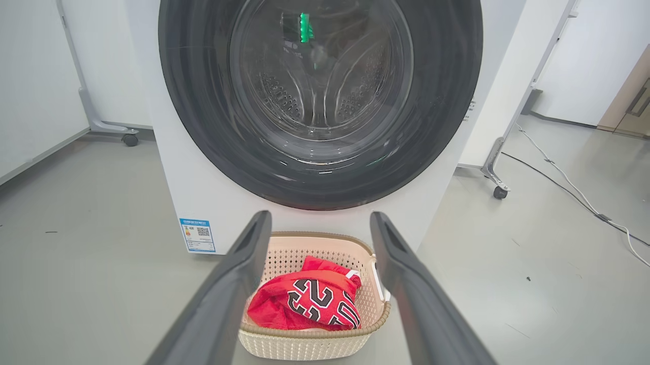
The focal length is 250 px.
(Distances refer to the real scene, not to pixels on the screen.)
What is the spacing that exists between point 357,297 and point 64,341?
22.51 inches

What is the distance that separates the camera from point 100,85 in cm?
95.3

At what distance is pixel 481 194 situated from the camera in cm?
108.9

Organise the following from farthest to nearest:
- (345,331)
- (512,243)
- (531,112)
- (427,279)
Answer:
(531,112) → (512,243) → (345,331) → (427,279)

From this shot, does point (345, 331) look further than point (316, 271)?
No

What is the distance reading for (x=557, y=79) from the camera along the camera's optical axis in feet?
8.040

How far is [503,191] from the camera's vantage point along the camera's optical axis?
3.446ft

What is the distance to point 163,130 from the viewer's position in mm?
452

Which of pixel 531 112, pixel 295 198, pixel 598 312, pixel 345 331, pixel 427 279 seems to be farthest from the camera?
pixel 531 112

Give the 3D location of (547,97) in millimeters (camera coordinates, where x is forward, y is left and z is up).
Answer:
(2557, -2316, 856)

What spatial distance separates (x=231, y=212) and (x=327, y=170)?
0.788 feet

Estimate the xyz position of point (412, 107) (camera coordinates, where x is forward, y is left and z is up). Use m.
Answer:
(0.422, -0.145, 0.119)

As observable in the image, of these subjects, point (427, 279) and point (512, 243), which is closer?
point (427, 279)

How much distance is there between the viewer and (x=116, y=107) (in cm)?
100.6

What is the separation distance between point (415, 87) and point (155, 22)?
412 mm

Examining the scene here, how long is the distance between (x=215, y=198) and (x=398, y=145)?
0.386 m

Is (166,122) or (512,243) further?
(512,243)

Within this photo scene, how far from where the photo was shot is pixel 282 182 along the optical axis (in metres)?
0.472

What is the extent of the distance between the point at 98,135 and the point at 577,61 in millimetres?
3809

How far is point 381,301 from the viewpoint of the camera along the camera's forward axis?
17.33 inches

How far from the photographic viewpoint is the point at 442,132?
1.381 ft

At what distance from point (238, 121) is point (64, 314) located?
0.537 m

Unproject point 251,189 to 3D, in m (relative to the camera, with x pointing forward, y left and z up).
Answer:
(0.480, 0.140, -0.021)
